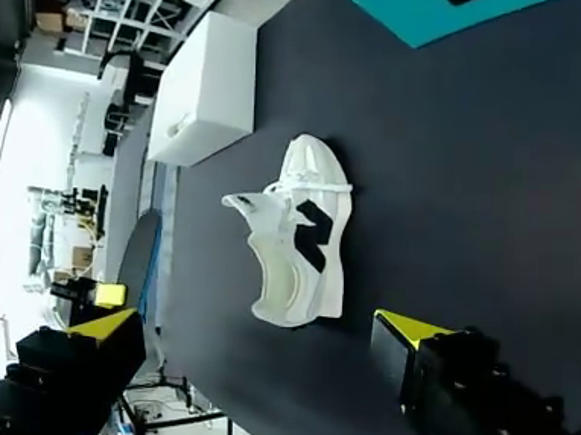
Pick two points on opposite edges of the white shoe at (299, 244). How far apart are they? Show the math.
Real size: about 21.0 cm
Opposite edges: (280, 172), (319, 315)
Size in the image = sqrt((319 - 280)^2 + (315 - 172)^2) = 148 px
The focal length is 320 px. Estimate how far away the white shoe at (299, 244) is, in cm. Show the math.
Depth = focal length * real size / size in the image = 320 * 21.0 / 148 = 45.4 cm
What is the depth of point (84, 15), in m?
3.434
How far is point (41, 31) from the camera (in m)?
3.782
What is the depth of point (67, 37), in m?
3.951
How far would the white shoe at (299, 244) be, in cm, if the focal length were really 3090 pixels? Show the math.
Depth = focal length * real size / size in the image = 3090 * 21.0 / 148 = 438.4 cm
